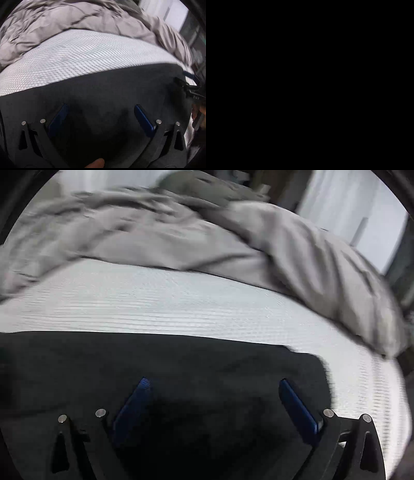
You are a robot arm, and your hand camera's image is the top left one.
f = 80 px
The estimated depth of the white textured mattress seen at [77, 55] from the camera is 21.2 cm.
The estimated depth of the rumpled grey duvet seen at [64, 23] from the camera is 25.9 cm.
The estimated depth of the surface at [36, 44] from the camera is 21.6 cm.
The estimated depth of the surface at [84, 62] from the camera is 19.9 cm.
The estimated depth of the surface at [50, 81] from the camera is 15.4 cm.
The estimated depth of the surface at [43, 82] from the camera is 15.0 cm.
